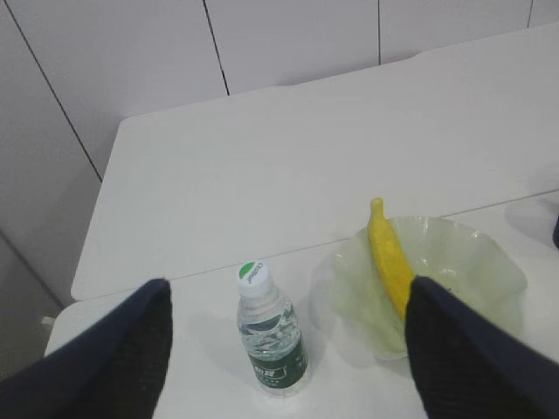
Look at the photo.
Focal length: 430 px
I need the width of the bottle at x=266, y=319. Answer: 6 centimeters
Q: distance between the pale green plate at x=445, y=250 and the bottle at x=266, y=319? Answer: 29 centimeters
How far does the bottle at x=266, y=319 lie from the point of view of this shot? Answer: 40 centimeters
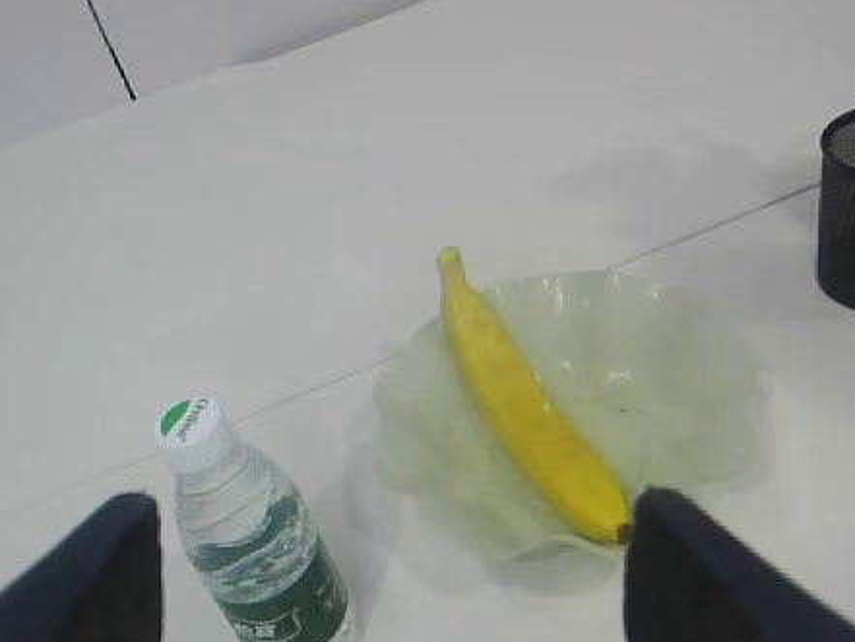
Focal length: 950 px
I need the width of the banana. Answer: 4 centimeters
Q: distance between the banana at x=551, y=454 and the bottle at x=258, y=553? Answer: 18 centimeters
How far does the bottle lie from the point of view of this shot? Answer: 43 centimeters
